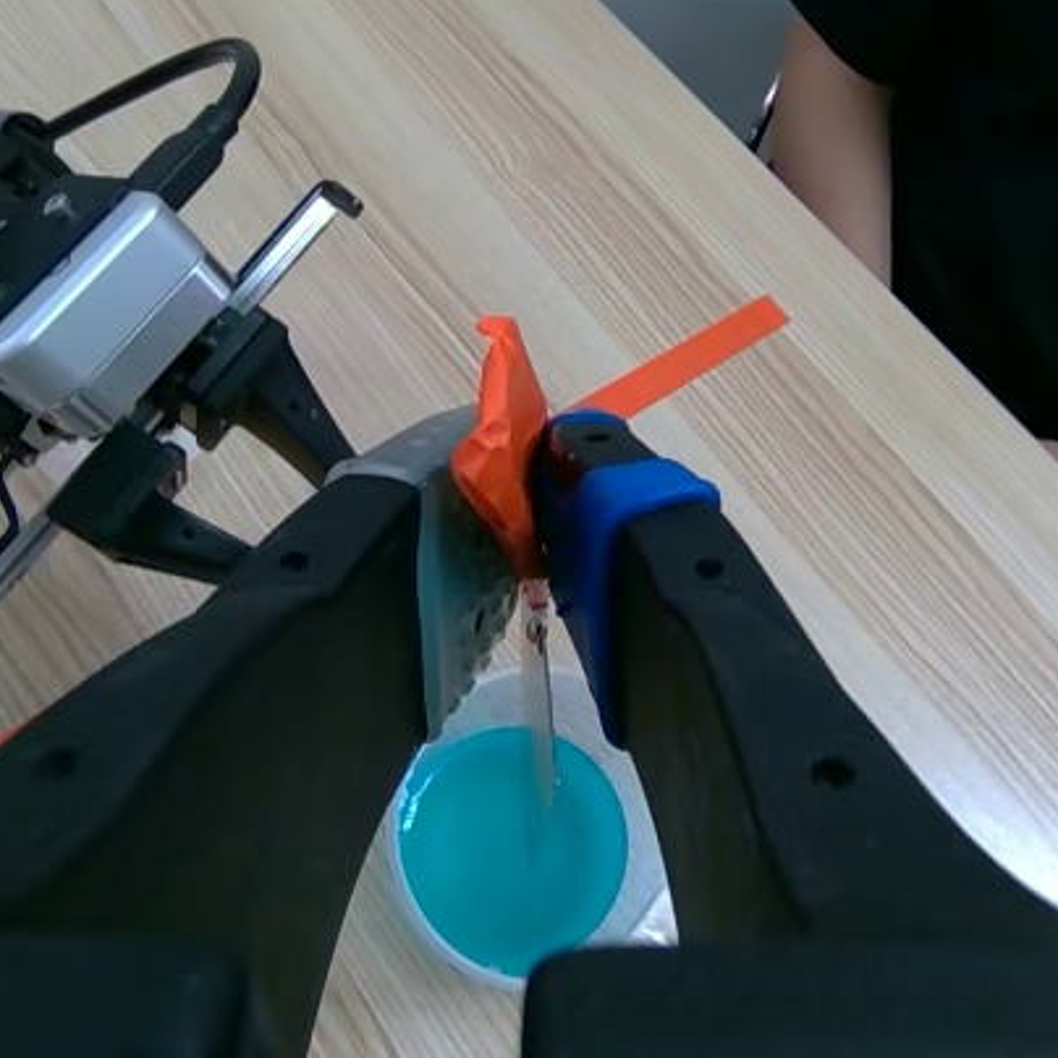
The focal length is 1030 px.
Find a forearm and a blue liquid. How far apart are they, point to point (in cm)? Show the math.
Forearm: pixel (834, 113), depth ≈ 69.9 cm
Blue liquid: pixel (514, 889), depth ≈ 36.0 cm
Difference across the image ≈ 41.7 cm
Depth difference = 69.9 - 36.0 = 33.9 cm
Total distance = √(difference across the image² + depth difference²) = √(41.7² + 33.9²) = 53.7 cm
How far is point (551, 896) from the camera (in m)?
0.360
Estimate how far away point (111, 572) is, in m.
0.403
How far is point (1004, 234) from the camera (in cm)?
66.3
